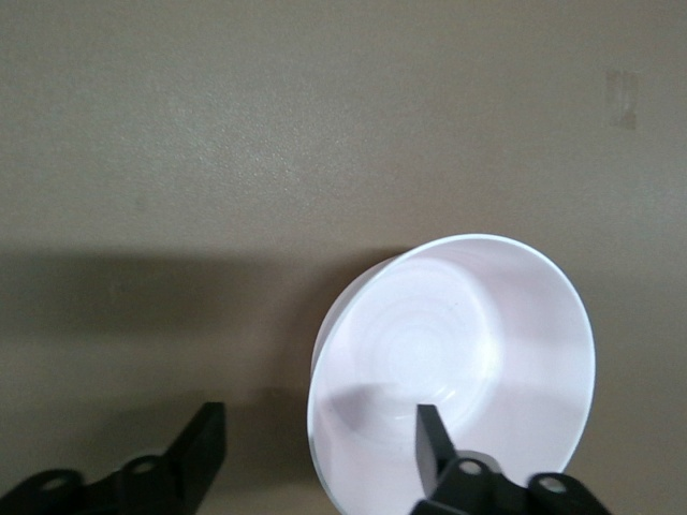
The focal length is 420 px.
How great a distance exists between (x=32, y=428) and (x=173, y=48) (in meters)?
0.150

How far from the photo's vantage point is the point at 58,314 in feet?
0.497

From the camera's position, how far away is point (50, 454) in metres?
0.156

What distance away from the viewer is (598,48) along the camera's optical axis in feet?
0.686

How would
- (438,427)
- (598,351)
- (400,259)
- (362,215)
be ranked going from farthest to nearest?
(598,351) → (362,215) → (400,259) → (438,427)

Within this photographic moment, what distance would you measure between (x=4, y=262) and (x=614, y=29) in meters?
0.290

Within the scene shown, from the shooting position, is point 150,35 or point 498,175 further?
point 498,175

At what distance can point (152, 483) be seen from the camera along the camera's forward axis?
10.2 centimetres

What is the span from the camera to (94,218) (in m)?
0.151

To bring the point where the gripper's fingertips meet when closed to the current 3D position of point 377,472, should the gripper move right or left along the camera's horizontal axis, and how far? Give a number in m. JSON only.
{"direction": "right", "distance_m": 0.024}

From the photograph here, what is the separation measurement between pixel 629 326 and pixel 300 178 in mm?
208

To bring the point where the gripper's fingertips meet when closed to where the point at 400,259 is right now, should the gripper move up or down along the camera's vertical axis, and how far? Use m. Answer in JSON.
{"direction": "up", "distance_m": 0.063}

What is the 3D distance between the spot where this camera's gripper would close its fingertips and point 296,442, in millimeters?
31

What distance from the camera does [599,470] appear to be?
24.6cm

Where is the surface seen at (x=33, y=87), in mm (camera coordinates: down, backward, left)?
(-60, -141, 107)

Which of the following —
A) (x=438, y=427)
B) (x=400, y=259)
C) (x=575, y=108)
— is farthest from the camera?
(x=575, y=108)

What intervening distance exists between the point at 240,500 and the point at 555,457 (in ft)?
0.449

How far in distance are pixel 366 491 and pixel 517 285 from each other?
10.7cm

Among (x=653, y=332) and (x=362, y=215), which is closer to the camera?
(x=362, y=215)

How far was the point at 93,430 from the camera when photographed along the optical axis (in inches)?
6.29

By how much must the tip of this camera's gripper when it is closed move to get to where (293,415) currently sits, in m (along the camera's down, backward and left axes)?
(0.006, -0.019, 0.013)

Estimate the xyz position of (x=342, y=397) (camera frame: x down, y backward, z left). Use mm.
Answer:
(60, -185, 2)

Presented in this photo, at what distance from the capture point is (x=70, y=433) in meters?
0.157

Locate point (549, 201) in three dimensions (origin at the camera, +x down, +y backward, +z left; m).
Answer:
(-0.031, -0.211, -0.103)

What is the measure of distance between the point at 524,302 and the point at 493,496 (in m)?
0.100

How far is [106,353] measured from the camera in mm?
158

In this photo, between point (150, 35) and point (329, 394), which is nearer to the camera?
point (150, 35)
